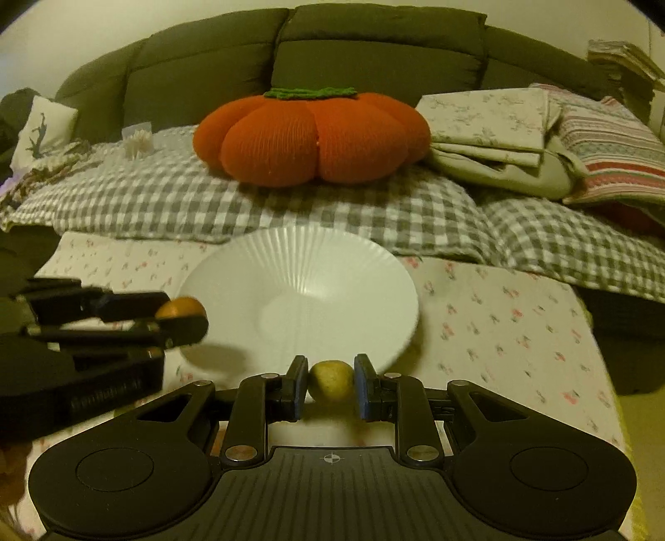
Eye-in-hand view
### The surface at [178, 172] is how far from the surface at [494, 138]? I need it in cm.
About 52.1 cm

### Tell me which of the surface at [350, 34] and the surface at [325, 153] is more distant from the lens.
The surface at [350, 34]

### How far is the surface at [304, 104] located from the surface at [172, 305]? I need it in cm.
About 32.5 cm

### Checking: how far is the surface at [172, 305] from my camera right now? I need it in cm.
About 18.2 cm

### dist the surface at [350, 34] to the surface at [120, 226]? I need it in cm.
About 76.1 cm

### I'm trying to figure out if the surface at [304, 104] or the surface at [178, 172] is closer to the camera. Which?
The surface at [304, 104]

